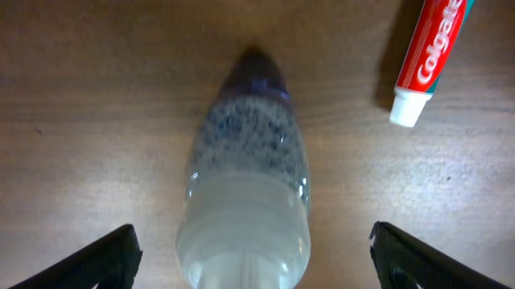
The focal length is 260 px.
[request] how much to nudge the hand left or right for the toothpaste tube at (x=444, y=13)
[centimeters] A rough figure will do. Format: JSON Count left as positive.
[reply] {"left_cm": -10}
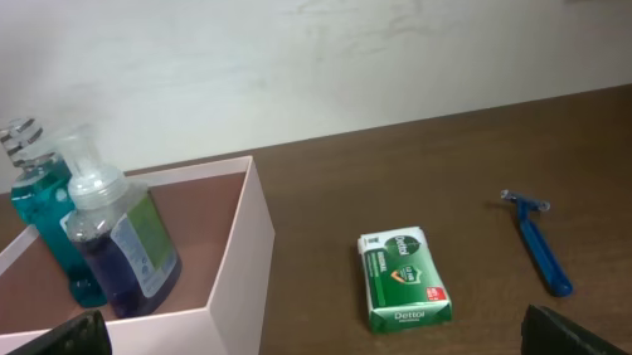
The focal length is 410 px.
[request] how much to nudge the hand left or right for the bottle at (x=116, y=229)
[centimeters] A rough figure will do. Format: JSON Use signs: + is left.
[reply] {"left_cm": 15}
